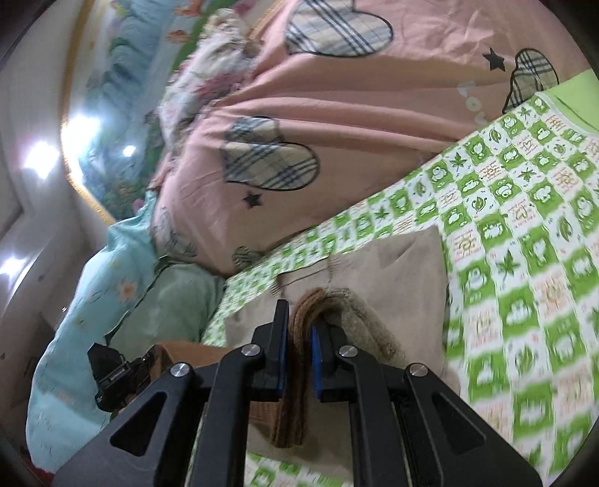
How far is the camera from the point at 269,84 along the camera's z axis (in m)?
0.345

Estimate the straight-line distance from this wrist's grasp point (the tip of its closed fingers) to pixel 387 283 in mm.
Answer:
171

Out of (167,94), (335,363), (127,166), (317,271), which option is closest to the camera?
(335,363)

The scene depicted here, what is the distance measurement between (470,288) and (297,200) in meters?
0.355

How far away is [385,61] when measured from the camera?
0.812ft

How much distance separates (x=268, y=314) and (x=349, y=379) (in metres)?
0.409

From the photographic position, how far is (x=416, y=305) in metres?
0.217

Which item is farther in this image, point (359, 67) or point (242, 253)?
point (242, 253)

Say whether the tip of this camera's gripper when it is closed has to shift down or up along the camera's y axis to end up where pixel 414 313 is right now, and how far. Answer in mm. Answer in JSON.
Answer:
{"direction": "down", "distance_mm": 33}

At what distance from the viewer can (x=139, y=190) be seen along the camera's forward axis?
3.160 ft

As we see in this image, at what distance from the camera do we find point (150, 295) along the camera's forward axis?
2.233 ft

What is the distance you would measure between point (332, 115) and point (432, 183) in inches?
7.67

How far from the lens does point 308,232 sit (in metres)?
0.498

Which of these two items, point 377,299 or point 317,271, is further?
point 317,271

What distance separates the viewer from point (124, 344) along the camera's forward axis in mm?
537

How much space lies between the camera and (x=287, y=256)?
1.726 feet

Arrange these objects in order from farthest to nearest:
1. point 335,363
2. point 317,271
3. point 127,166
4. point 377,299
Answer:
1. point 127,166
2. point 317,271
3. point 377,299
4. point 335,363

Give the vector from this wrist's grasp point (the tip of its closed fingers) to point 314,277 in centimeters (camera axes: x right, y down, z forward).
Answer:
(3.1, 1.7, 28.6)

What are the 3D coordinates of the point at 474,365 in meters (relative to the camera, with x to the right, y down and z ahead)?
(0.154, 0.102, 0.135)

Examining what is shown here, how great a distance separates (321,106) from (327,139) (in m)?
0.061

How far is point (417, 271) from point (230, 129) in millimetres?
409

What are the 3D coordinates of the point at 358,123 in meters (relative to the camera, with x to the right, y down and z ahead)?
(0.100, -0.203, 0.328)

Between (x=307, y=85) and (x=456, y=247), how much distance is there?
339 millimetres

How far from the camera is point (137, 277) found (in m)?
0.718

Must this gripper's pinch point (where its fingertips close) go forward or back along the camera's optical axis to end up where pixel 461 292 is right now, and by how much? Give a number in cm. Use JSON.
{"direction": "forward", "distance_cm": 5.9}

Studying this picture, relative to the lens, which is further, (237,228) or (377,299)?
(237,228)

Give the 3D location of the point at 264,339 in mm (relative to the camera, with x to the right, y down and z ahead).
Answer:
(-13, 37, 88)
